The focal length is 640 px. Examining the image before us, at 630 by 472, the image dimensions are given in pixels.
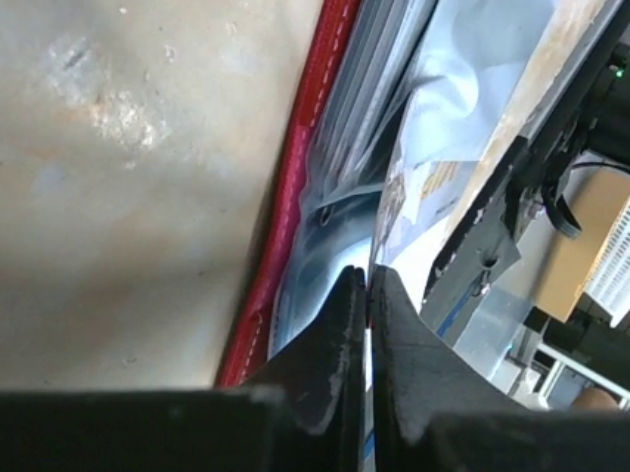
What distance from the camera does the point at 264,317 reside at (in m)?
0.139

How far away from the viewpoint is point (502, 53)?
157mm

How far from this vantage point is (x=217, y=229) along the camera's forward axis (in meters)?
0.115

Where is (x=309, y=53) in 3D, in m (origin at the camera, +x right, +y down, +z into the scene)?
(-0.001, -0.032, 0.111)

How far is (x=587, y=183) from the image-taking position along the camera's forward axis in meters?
0.592

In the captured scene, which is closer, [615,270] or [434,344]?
[434,344]

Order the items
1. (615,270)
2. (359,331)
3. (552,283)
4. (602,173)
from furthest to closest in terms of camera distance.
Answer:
(615,270), (552,283), (602,173), (359,331)

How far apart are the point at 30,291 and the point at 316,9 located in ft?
0.201

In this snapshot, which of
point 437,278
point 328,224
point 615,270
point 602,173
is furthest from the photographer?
point 615,270

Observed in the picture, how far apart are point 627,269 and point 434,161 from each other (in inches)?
26.78

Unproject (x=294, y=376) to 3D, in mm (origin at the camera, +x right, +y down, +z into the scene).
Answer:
(-2, 18, 86)

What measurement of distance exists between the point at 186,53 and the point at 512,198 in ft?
0.861

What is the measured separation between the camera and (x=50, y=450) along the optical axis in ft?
0.110

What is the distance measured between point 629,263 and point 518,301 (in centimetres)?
22.4

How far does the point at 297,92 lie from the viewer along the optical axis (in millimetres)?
114

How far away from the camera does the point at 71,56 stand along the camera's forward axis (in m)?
0.072

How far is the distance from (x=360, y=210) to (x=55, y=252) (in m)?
0.071

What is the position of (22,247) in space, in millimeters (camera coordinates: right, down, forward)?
(-35, 1, 81)

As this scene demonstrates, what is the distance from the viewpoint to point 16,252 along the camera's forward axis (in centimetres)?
8.1

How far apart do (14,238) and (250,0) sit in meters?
0.045

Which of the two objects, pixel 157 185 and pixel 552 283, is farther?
pixel 552 283

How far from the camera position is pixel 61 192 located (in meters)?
0.081

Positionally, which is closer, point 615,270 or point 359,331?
point 359,331
